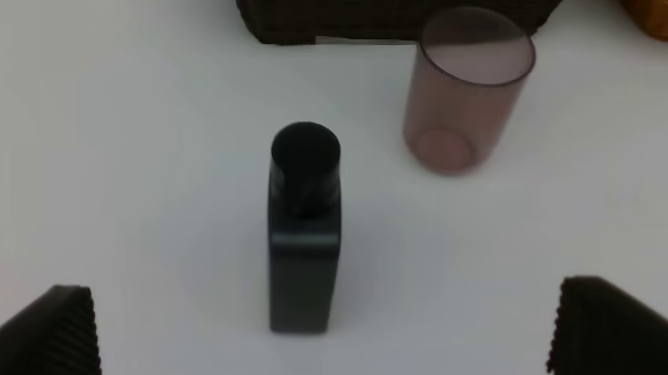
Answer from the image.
Operator: Which of the dark pump bottle at (306, 151) or the mauve cup could a straight wire from the camera reach only using the longer length?
Robot: the mauve cup
Operator: If this photo is mirrored horizontally, which side of the dark pump bottle at (306, 151) will the mauve cup be on, right or left?
Robot: left
Operator: Spin the picture a full turn in its own plane. Which side of the dark pump bottle at (306, 151) is the mauve cup on then, left or right?
Robot: right
Operator: If the two objects were actually the same size, which would look smaller in the image, the mauve cup or the dark pump bottle at (306, 151)?
Robot: the mauve cup
